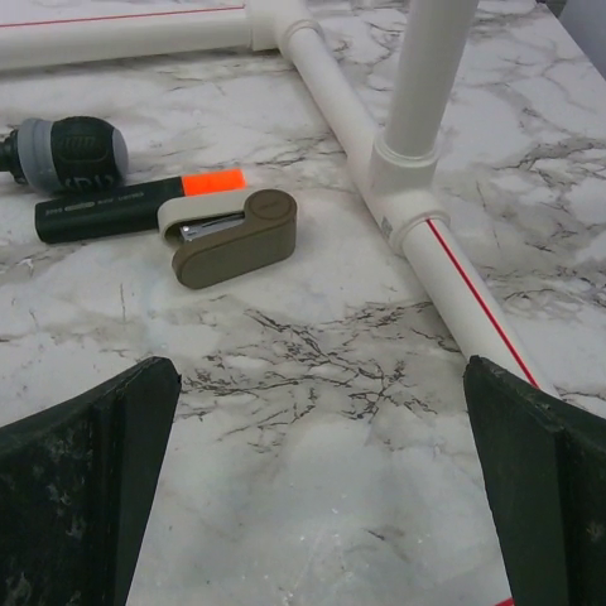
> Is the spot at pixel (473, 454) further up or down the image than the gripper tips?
down
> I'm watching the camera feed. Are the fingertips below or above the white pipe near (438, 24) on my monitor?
below
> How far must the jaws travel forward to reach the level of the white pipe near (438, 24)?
12.0 centimeters
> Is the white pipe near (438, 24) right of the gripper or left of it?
right
